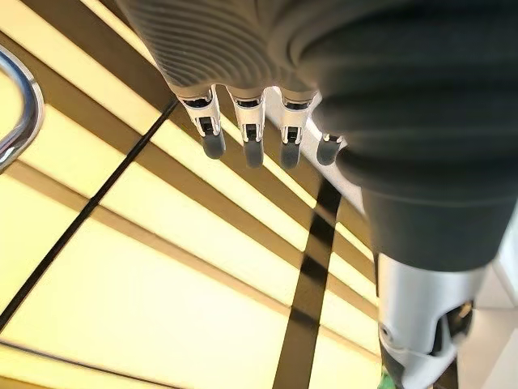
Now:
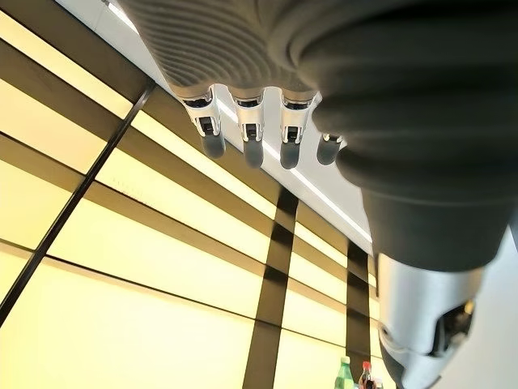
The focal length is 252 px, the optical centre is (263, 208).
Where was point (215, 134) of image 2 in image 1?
on the gripper
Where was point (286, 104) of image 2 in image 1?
on the gripper
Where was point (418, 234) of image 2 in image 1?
on the gripper
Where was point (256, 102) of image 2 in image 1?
on the gripper
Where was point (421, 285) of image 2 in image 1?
on the gripper
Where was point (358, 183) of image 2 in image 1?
on the gripper
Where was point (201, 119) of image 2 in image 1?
on the gripper
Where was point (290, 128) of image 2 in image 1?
on the gripper
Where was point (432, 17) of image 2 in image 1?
on the gripper
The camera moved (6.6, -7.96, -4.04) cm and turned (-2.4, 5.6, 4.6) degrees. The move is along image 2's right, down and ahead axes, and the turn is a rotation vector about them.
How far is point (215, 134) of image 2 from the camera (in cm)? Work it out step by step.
Match in image 1: it moves with the camera, so can't triangulate
Estimated depth: about 16.3 cm
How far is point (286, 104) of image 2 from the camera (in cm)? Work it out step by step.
Match in image 1: it moves with the camera, so can't triangulate
Estimated depth: about 15.0 cm
